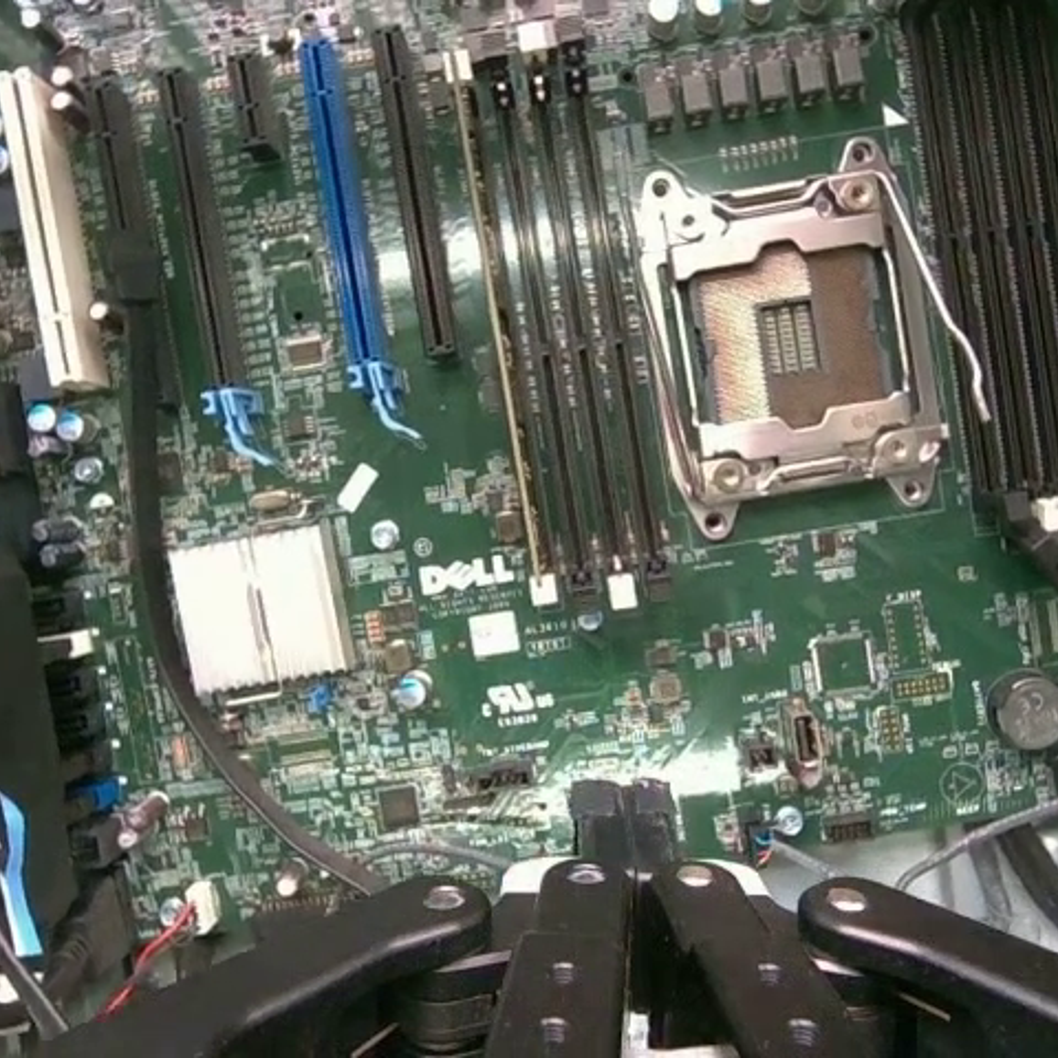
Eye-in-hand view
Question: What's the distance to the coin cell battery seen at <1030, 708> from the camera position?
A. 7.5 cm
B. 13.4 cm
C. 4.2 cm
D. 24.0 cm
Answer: D.

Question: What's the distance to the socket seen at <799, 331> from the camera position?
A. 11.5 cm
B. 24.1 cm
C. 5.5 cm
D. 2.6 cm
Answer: B.

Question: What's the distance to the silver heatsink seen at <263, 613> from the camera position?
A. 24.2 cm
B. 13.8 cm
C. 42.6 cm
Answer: A.

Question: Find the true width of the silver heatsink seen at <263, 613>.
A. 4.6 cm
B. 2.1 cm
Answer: A.

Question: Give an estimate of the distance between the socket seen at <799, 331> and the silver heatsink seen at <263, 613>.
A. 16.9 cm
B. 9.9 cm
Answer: A.

